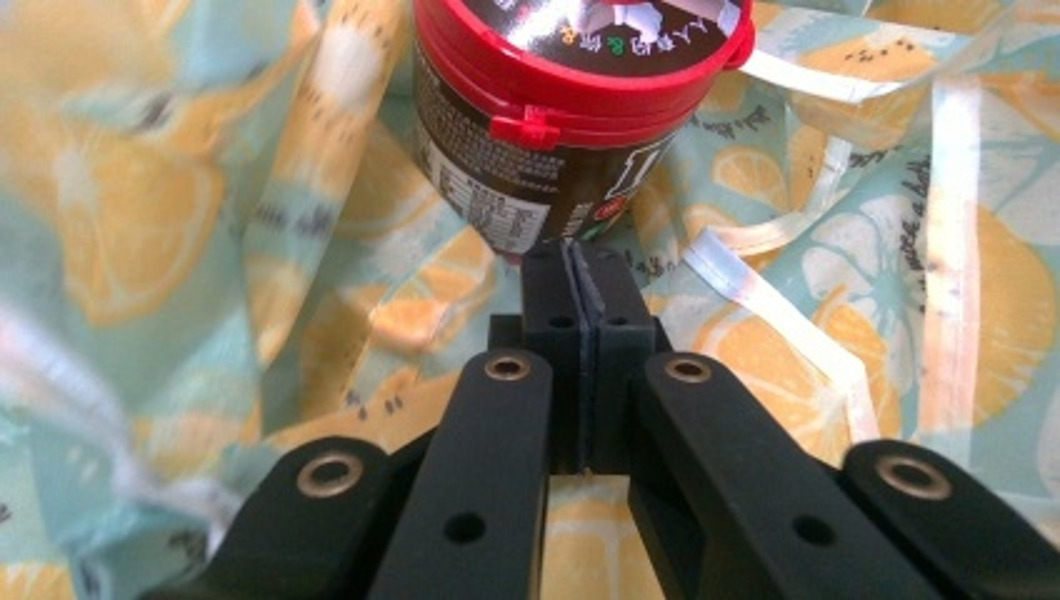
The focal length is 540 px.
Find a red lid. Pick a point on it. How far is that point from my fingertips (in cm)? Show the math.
Where the fingertips would meet: at (554, 277), depth ≈ 10.8 cm
Red lid: at (598, 81), depth ≈ 8.9 cm
Forward = object depth - fingertip depth = 8.9 - 10.8 = -1.9 cm
Right of the fingertips ≈ 0.7 cm
Down from the fingertips ≈ -3.1 cm
Total distance = √(forward² + right² + down²) = √((-1.9)² + 0.7² + (-3.1)²) = 3.7 cm
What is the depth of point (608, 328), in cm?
8.2
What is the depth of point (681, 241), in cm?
14.8
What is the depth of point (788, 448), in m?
0.06
